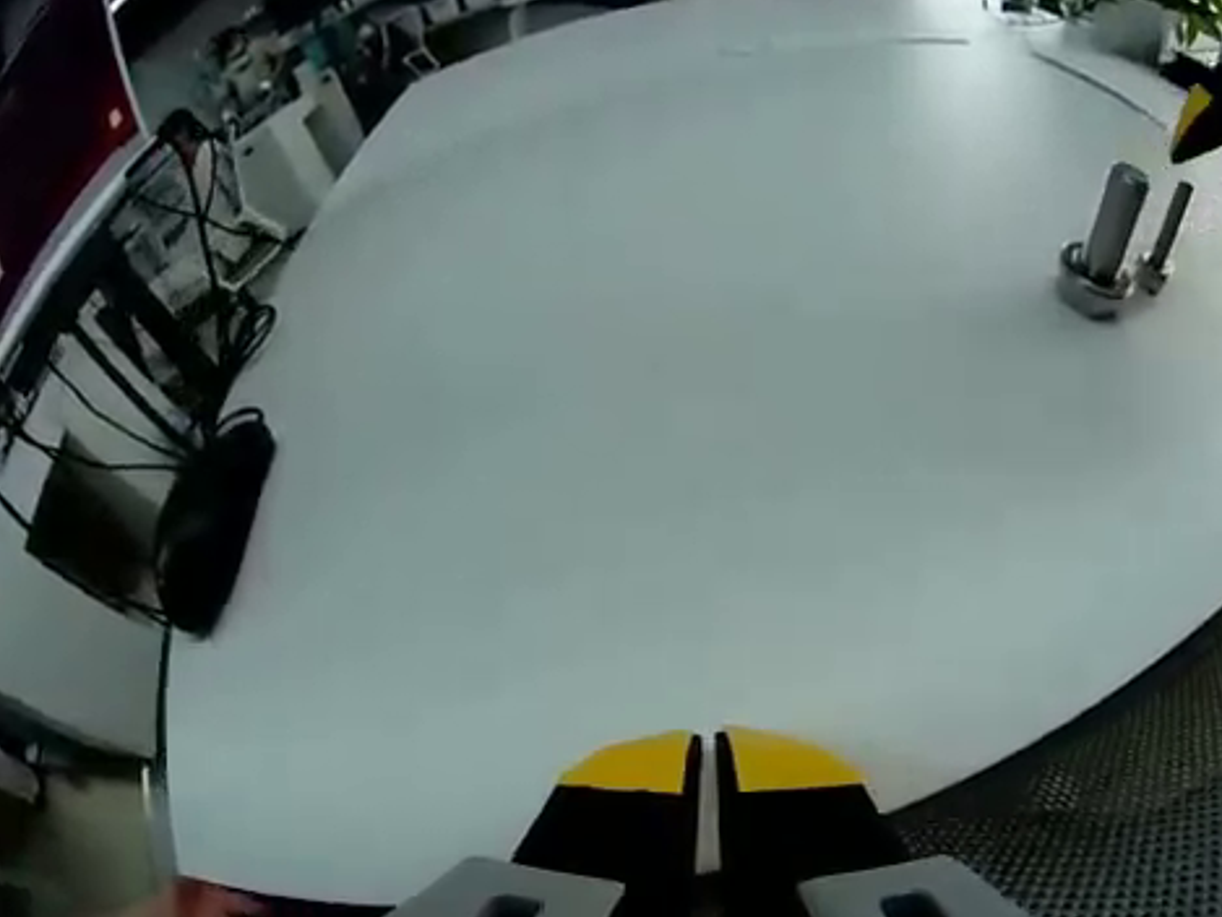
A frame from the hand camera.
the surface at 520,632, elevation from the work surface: 0 mm
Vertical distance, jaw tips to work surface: 16 mm
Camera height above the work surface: 147 mm
